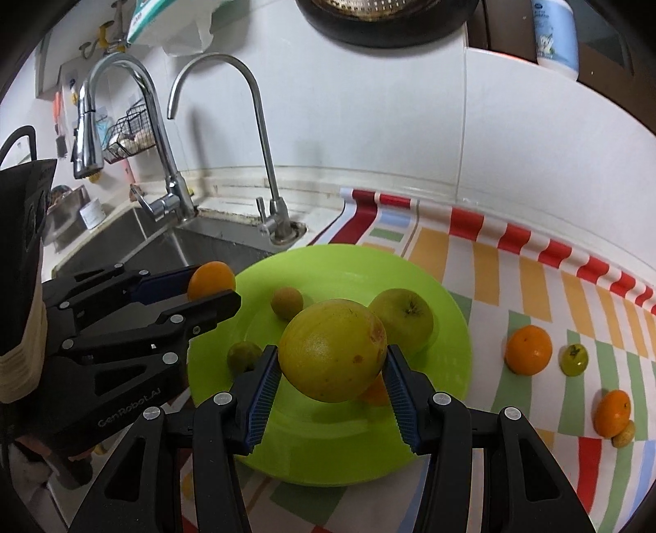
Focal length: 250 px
Depth-wise, the surface at (x=514, y=203) exceeds the surface at (x=281, y=396) by 8.6 cm.
In camera coordinates, the surface at (x=522, y=310) has a depth of 19.9 cm.
Measured from the camera, the surface at (x=362, y=464) is 11.4 cm away.
The camera is separated from the surface at (x=452, y=417) by 6.2 cm.
Relative to the camera, the surface at (x=153, y=235) sits at a depth of 44.2 cm.
The surface at (x=340, y=247) has a depth from the camera of 26.2 cm.
